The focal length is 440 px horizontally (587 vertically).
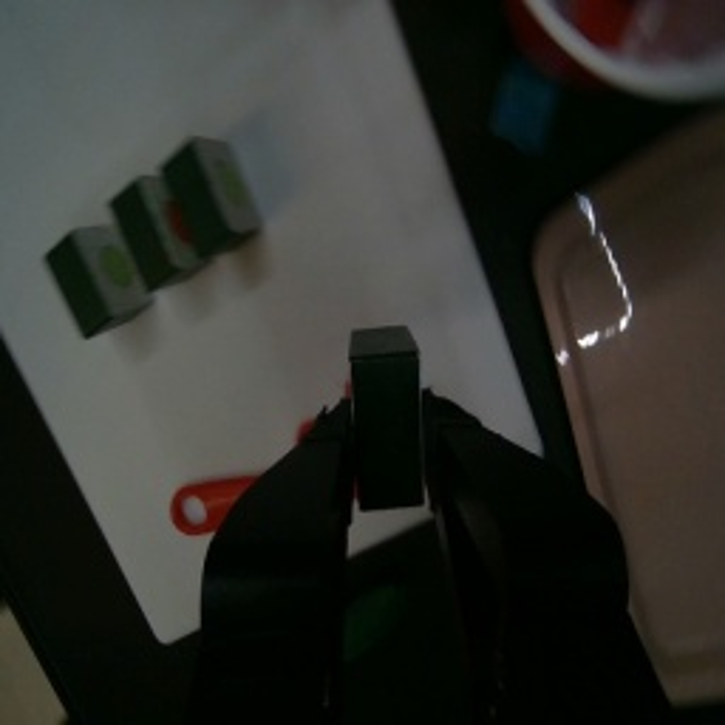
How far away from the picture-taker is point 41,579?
30.8 cm

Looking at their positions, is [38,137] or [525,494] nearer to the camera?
[525,494]

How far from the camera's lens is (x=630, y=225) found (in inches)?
7.95

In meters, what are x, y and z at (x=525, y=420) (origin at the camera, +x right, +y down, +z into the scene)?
(0.083, 0.022, 0.228)

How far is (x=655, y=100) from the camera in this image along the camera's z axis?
19.0cm

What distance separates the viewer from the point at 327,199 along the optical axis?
0.221 m

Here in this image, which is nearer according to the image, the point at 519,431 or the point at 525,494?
the point at 525,494

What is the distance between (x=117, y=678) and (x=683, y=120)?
16.63 inches

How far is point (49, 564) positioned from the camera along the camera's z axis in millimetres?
304

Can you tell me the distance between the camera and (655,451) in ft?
0.725

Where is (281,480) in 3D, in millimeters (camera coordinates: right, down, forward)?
(-17, 18, 92)

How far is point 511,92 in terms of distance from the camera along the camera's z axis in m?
0.199

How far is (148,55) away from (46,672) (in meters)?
0.332

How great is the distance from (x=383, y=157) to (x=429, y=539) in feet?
0.515

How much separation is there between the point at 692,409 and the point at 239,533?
22.8cm

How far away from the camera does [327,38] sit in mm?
206

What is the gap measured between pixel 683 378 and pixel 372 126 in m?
0.175

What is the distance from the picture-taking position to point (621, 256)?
0.205 metres

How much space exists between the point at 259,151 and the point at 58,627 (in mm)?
293

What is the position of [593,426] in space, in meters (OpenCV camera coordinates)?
(0.116, 0.024, 0.224)

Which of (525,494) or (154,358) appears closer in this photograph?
(525,494)
